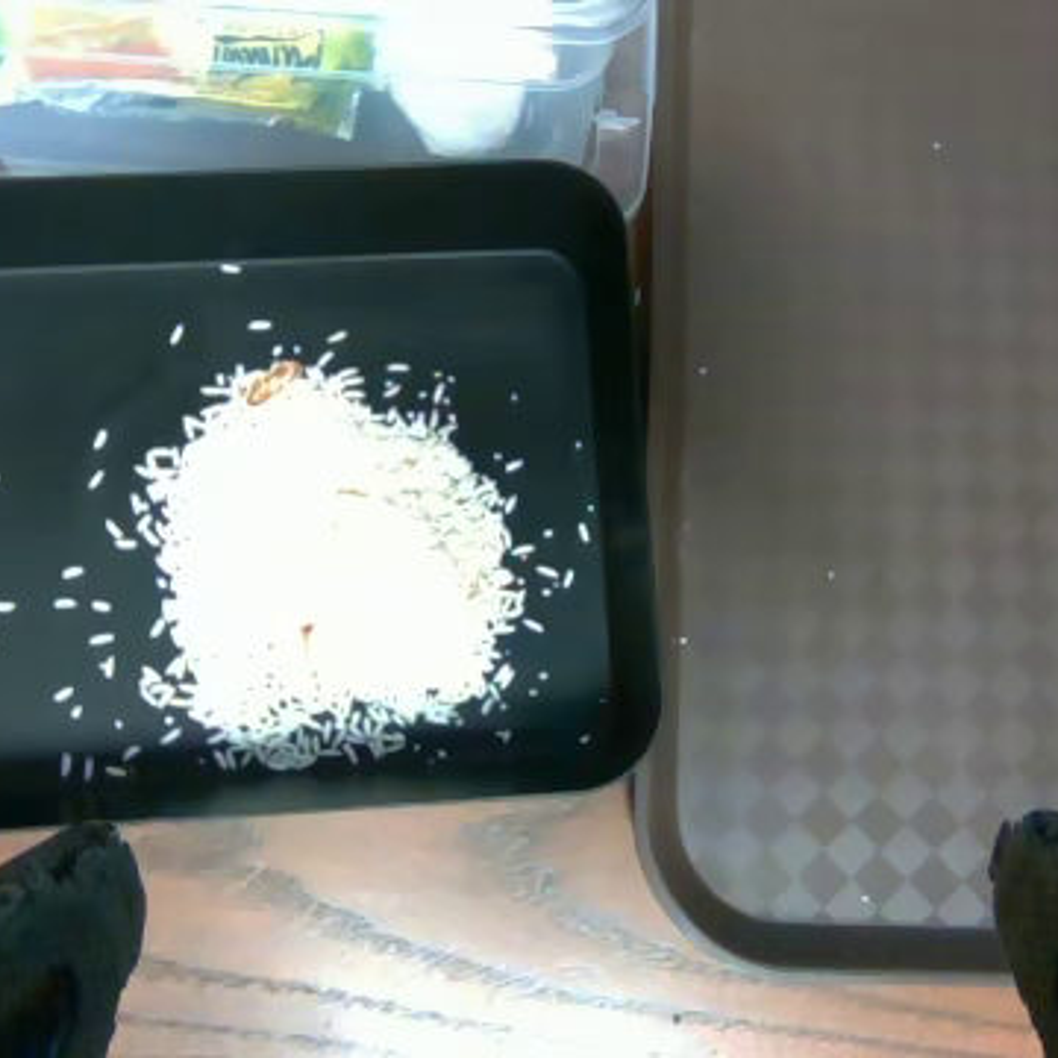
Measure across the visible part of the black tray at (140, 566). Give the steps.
Actual size ≈ 19.2 cm
Opposite edges: (120, 177), (154, 817)
Size in the image = √((154 − 120)² + (817 − 177)²) = 641 px
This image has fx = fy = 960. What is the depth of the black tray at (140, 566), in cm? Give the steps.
Depth = focal length × actual size / size in the image = 960 × 19.2 / 641 = 28.8 cm
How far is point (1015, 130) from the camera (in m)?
0.344
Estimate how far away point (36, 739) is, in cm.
28.9
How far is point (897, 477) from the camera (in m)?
0.319
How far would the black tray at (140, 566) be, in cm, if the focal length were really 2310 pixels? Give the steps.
Depth = focal length × actual size / size in the image = 2310 × 19.2 / 641 = 69.2 cm
